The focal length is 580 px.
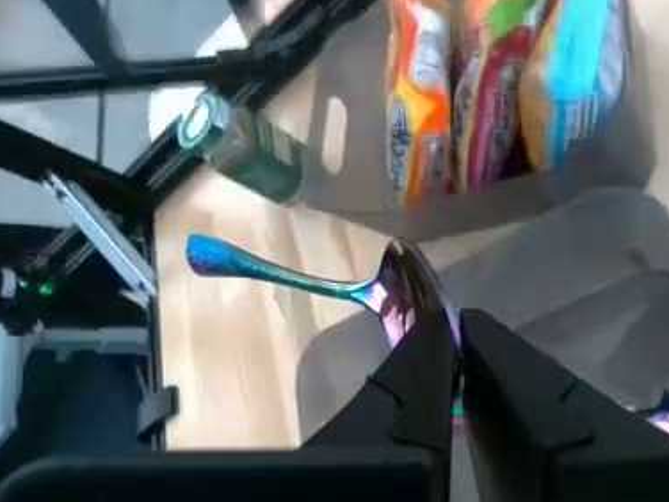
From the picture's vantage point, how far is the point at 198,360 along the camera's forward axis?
0.51 meters

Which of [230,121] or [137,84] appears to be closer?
[230,121]

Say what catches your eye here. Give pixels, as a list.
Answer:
- iridescent spoon (285, 273)

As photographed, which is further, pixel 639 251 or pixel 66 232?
pixel 66 232

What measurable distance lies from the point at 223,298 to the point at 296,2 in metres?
0.29

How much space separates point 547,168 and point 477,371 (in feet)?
0.72

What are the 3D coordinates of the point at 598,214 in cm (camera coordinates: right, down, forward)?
(13.9, -1.9, 29.0)

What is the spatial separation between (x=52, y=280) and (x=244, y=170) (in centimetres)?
41.0

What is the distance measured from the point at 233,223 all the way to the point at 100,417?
2.568ft

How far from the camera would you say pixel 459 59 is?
287 millimetres

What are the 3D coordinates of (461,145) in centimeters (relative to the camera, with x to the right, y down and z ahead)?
(6.7, -5.6, 29.6)

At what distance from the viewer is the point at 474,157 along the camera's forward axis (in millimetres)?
301

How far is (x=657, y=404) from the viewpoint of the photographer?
0.830 ft

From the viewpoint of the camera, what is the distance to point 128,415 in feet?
3.58

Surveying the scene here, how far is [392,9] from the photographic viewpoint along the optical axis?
31.4 cm

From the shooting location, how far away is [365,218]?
0.35 meters

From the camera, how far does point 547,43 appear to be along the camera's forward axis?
0.706ft

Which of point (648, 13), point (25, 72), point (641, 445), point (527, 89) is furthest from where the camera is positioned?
point (25, 72)
